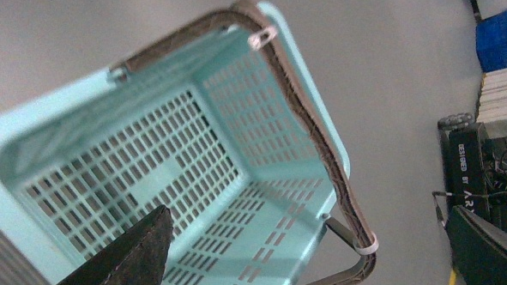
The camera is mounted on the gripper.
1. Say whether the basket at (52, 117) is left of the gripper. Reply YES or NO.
YES
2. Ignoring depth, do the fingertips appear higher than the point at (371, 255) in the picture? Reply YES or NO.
YES
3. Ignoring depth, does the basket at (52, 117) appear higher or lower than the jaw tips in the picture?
higher
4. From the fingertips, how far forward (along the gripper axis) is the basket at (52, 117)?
14.4 cm
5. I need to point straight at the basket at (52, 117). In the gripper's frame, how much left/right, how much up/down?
left by 16.8 cm, down by 3.3 cm
